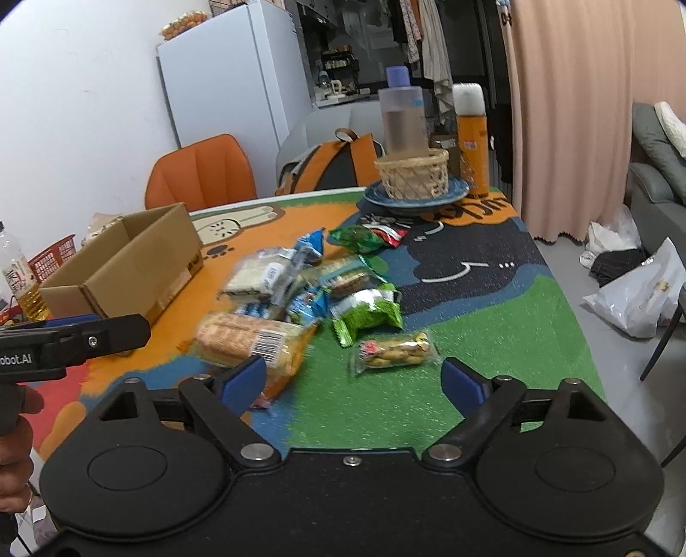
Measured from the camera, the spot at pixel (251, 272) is 28.3 centimeters away.
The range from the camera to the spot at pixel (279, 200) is 64.4 centimeters.
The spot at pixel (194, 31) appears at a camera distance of 90.4 centimeters.
